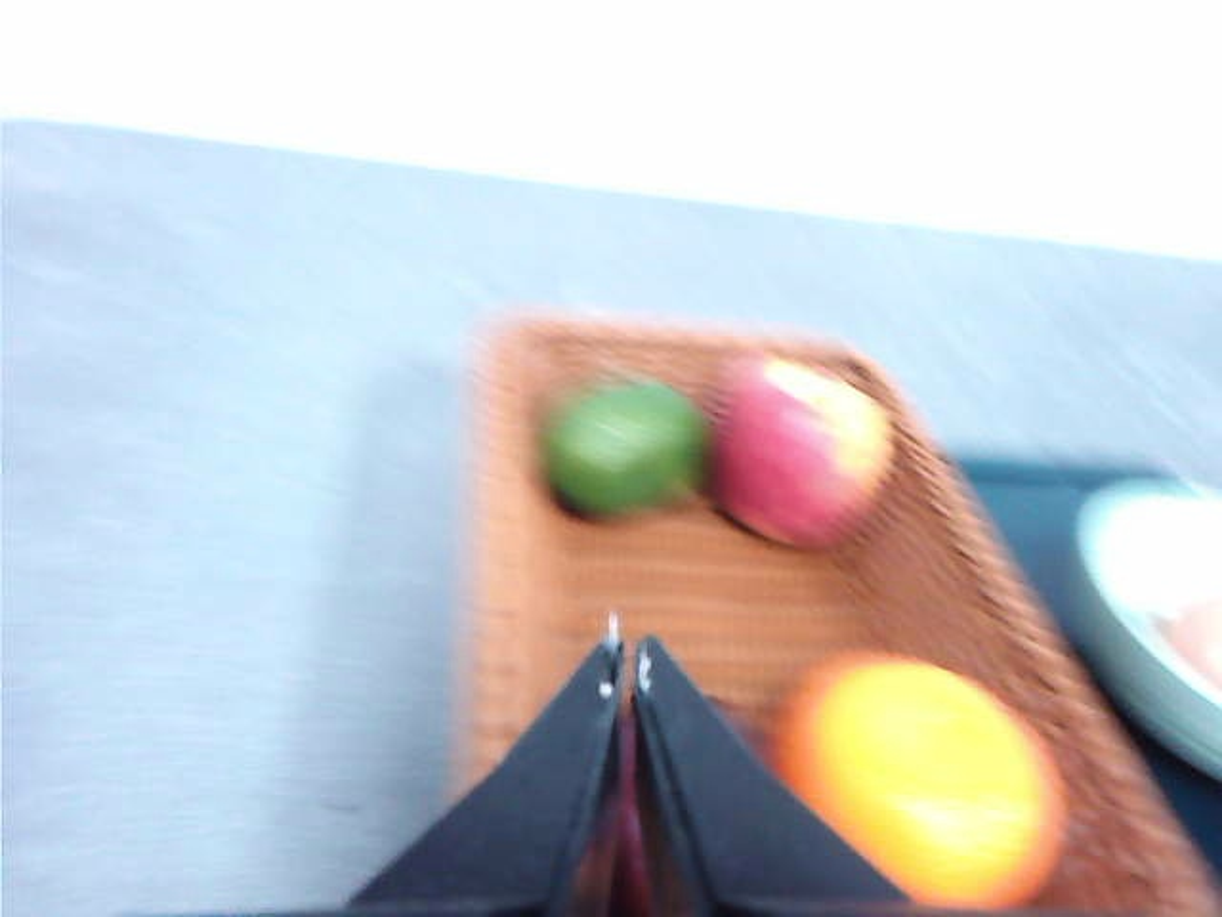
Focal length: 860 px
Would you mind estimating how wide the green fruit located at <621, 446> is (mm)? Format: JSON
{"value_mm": 71}
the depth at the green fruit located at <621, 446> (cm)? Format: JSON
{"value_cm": 35.2}
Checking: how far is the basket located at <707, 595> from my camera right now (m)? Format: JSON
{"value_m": 0.360}
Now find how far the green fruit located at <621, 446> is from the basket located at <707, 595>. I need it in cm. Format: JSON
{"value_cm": 7.2}
